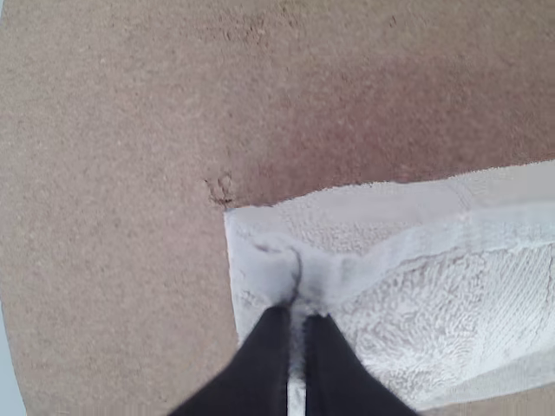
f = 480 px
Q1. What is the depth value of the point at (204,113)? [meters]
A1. roughly 0.188 meters

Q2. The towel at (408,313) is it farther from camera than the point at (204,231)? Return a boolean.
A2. false

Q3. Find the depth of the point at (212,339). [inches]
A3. roughly 7.9 inches

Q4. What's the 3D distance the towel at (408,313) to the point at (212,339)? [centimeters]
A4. roughly 10.0 centimeters

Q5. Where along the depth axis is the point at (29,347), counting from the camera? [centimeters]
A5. roughly 19.4 centimeters

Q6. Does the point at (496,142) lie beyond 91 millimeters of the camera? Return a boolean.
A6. true

